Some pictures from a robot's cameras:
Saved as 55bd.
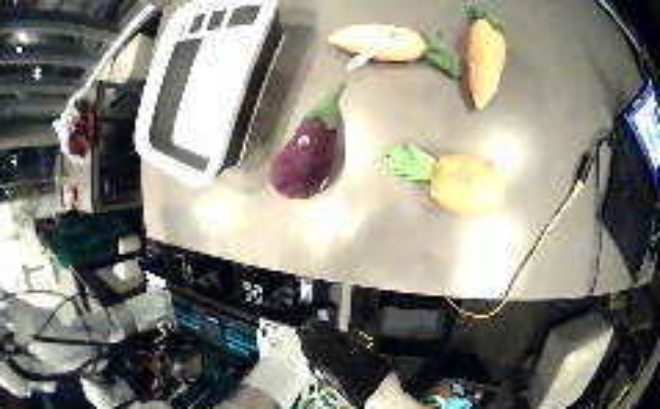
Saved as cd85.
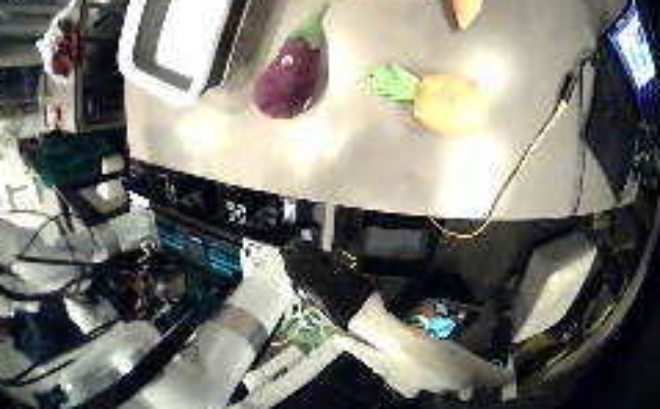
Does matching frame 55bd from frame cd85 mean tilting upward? yes
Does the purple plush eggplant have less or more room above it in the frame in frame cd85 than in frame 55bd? less
